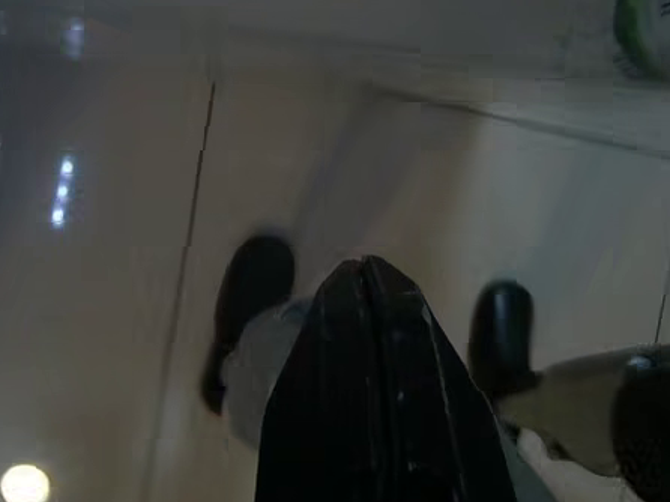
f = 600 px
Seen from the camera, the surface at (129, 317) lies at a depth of 638 mm.
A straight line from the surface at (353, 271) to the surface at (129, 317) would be 583 mm long.
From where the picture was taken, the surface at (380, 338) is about 83 mm away.
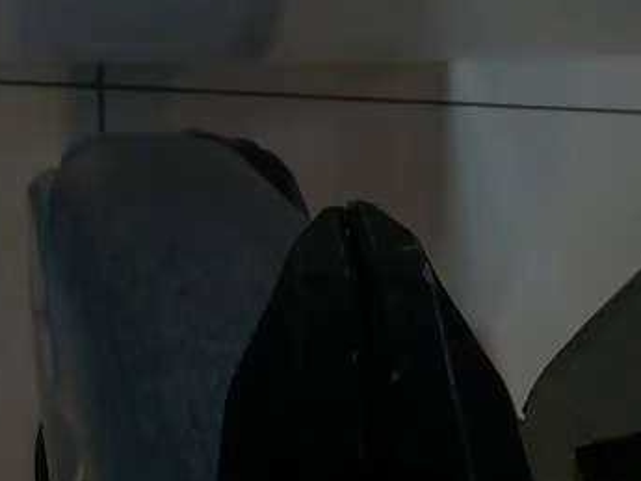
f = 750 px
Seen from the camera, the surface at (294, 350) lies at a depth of 78 mm.
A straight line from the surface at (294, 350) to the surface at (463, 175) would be 711 mm long.
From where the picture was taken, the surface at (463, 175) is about 768 mm away.
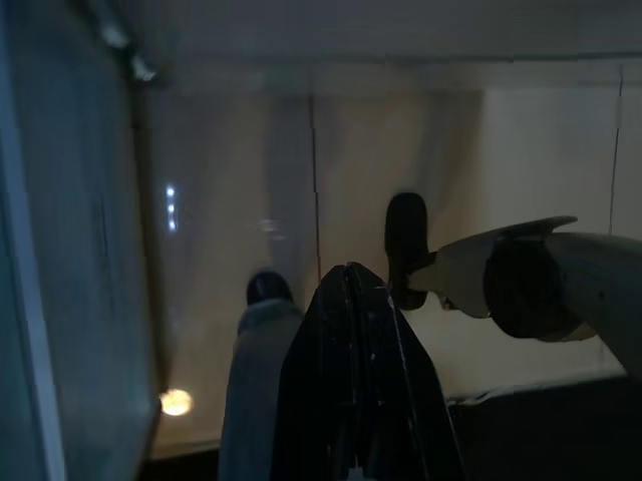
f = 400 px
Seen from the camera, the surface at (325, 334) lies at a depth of 79 mm.
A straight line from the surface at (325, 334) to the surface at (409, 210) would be 589 mm long.
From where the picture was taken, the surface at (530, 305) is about 321 mm away.
